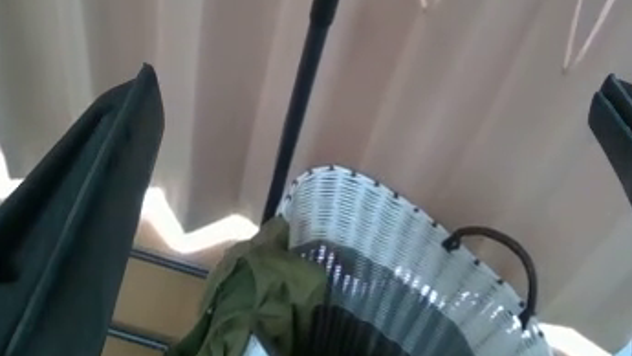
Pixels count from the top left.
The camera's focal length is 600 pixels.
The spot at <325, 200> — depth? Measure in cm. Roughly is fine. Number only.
94

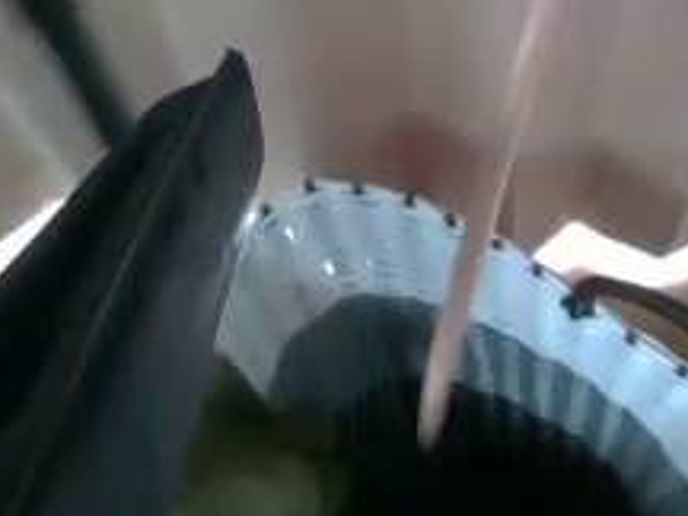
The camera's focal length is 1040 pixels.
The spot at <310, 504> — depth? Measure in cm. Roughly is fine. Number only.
67

